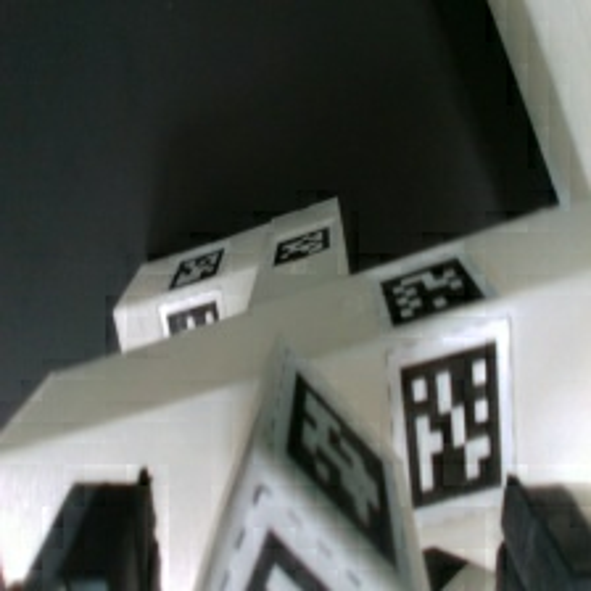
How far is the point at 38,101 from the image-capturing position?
18.2cm

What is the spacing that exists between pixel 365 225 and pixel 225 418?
10.6cm

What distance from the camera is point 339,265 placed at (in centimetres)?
13.3

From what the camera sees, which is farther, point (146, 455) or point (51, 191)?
point (51, 191)

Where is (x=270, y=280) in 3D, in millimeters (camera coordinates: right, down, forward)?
(-10, -2, 137)

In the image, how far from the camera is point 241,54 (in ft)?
0.572

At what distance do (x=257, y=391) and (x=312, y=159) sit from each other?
0.099 metres

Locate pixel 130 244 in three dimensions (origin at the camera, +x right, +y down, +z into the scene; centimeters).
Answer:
(-7.7, -1.2, 19.1)

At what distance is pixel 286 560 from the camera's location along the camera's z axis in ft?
0.198

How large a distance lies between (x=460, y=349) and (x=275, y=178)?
109 mm

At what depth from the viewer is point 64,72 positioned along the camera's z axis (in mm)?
179

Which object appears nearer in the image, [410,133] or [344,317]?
[344,317]

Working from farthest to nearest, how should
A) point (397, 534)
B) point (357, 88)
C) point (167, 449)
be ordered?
point (357, 88) → point (167, 449) → point (397, 534)

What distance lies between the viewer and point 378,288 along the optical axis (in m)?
0.108

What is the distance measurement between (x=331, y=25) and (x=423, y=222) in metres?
0.062

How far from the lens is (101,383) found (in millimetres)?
111

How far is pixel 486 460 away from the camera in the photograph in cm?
9.2

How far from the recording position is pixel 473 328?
0.288 ft

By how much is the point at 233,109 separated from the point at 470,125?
10.0 cm

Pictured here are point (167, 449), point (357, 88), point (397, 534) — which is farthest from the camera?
point (357, 88)

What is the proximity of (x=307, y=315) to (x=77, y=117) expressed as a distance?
132mm

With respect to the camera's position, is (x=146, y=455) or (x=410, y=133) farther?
(x=410, y=133)

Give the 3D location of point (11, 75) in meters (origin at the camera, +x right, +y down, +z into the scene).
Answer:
(-0.125, -0.053, 0.180)
